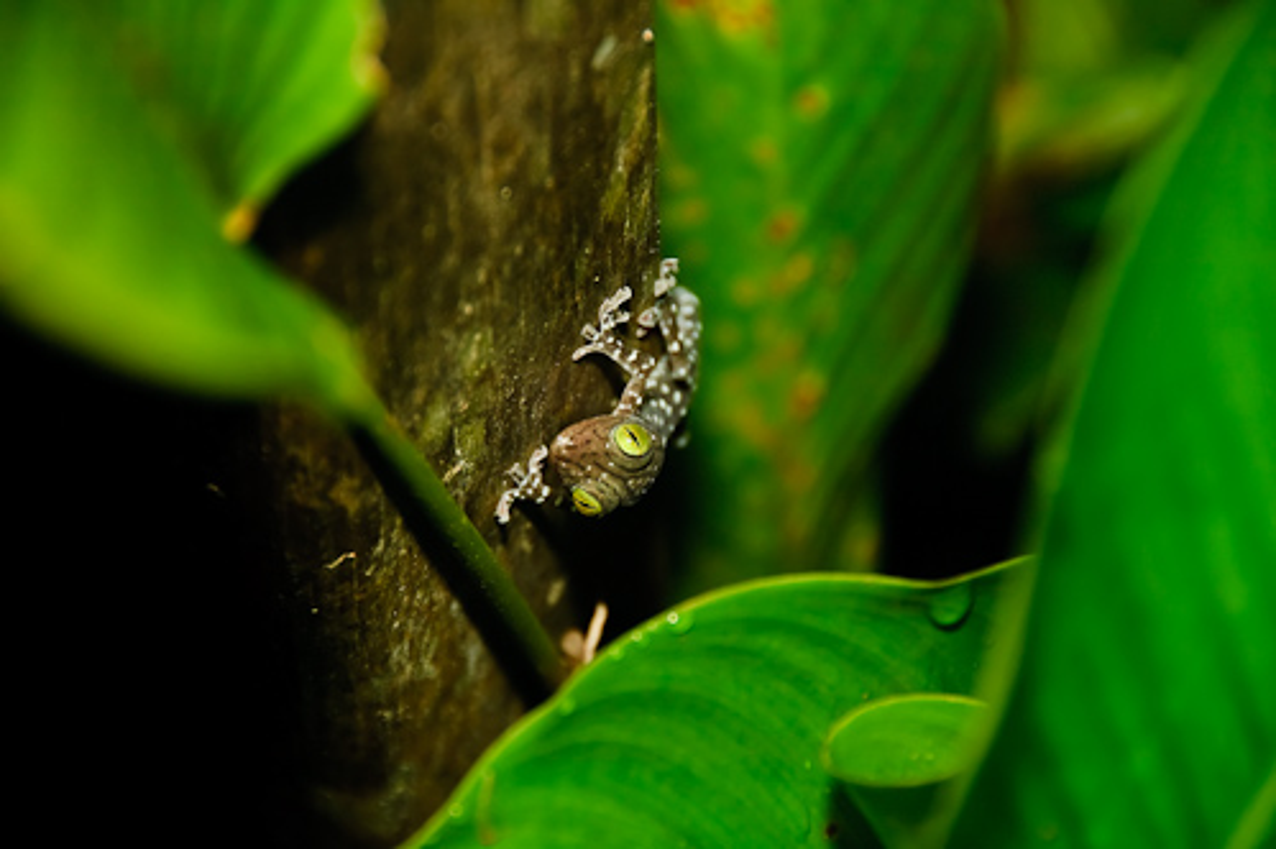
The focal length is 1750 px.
What depth does the camera see the plant stem at <459, 556> at, in mm? No need to be exact.
263 mm.
Relative to the camera, is the spot at <387, 615> farther off than the gecko at <638, 415>? Return a boolean.
False
Work out how far the spot at <474, 257> is from the camera's viewpoint. (Unit: mm) No need to be exact.
253 mm.
please estimate depth for the spot at <1054, 520>
(Unit: mm) No need to be exact.
202 mm.
How far is the spot at <937, 645> from where the picture was taken, in mm? No need to be exact.
273 mm.
The plant stem at <459, 556> and the gecko at <638, 415>: distance, in mm? No need to be exact.
63 mm.
